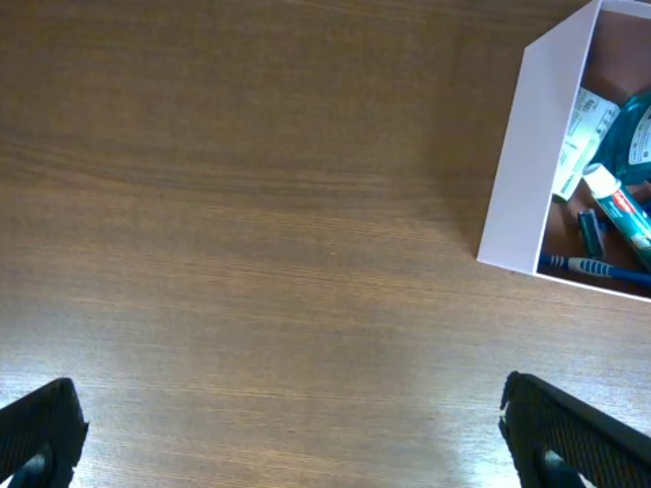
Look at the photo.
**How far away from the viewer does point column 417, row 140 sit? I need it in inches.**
15.3 inches

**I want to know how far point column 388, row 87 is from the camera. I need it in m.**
0.385 meters

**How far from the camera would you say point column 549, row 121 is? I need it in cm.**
32.4 centimeters

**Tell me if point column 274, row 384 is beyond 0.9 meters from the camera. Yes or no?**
no

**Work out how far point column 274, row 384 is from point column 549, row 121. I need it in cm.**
30.6 centimeters

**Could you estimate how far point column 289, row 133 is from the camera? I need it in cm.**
38.2 centimeters

